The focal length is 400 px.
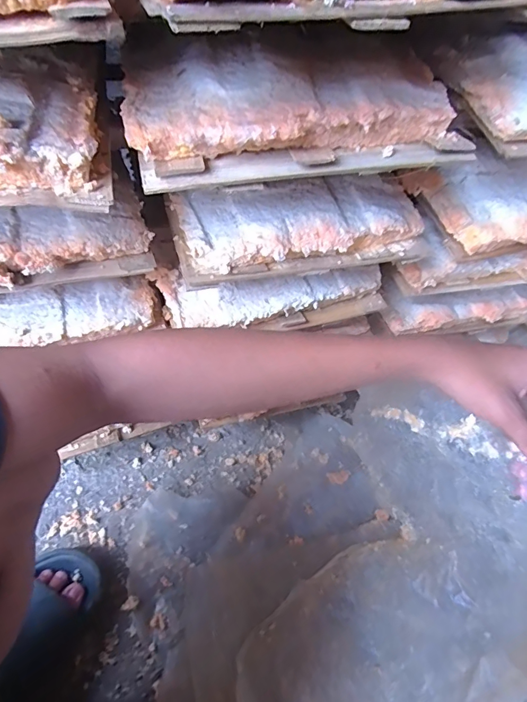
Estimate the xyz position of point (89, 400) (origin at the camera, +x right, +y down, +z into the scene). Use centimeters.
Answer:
(-9.6, 2.7, 22.1)

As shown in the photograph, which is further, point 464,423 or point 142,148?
point 464,423

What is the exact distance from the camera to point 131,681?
47.5cm

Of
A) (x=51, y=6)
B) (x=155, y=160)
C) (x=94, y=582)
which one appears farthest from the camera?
(x=94, y=582)

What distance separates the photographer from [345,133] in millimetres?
265

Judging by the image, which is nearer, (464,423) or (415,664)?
(464,423)

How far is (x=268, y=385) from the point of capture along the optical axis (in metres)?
0.257

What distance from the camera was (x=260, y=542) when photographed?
1.833 feet

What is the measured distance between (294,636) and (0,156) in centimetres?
55.9

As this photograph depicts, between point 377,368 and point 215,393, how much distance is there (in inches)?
4.33

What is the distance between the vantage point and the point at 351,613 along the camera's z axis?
1.680 ft

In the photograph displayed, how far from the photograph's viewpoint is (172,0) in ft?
0.562

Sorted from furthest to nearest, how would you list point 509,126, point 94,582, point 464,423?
point 94,582 > point 464,423 > point 509,126

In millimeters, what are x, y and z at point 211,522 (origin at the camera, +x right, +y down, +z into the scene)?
(-74, 243, 572)

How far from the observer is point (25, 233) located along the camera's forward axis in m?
0.292

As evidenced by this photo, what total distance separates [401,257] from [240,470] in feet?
1.357

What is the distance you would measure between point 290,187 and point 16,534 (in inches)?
12.91

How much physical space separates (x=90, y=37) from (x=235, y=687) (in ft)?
1.900

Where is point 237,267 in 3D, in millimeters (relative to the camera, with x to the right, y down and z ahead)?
(-21, -68, 329)

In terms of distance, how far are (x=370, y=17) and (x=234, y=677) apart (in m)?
0.589

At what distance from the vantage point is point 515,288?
20.78 inches

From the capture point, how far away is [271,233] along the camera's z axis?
12.48 inches

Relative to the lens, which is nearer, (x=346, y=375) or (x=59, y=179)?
(x=59, y=179)
